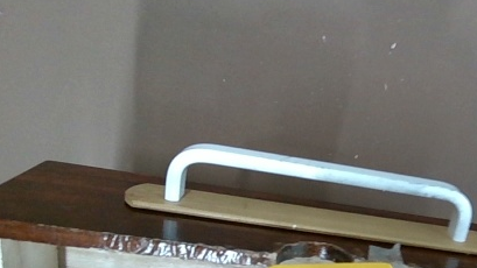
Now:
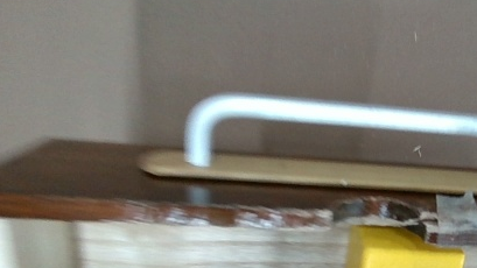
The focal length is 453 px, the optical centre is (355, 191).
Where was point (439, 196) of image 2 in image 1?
[372, 246]
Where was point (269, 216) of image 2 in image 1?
[225, 253]
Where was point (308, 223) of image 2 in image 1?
[255, 261]
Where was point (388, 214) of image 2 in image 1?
[328, 257]
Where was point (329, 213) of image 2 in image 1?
[274, 255]
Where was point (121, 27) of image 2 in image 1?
[121, 55]
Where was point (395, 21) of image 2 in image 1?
[369, 72]
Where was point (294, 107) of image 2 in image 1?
[257, 160]
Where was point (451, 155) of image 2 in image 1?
hidden
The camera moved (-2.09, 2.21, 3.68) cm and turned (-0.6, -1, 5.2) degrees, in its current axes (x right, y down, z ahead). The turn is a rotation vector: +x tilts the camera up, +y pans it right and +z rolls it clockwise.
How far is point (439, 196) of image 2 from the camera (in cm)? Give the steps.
Same point in image 1: (372, 246)
Lens distortion: small
Without the rotation = (372, 246) rotated by (0.6, 1, -5.2) degrees = (385, 239)
Shift in x = 385 - 439 = -54 px
Pixels from centre = 385 - 355 = 30 px
Depth = (focal length × move right - pixels from centre × move ahead) / shift = (453 × (-2.09) - 30 × 3.68) / (-54) = (-946.77 - 110.4) / (-54) = -1057.17 / (-54) = 19.6 cm
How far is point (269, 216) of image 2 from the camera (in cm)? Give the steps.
Same point in image 1: (225, 253)
Lens distortion: small
Without the rotation = (225, 253) rotated by (0.6, 1, -5.2) degrees = (240, 259)
Shift in y = 259 - 216 = 43 px
Pixels from centre = 259 - 191 = 68 px
Depth = (focal length × move down - pixels from centre × move ahead) / shift = (453 × 2.21 - 68 × 3.68) / 43 = (1001.13 - 250.24) / 43 = 750.89 / 43 = 17.5 cm
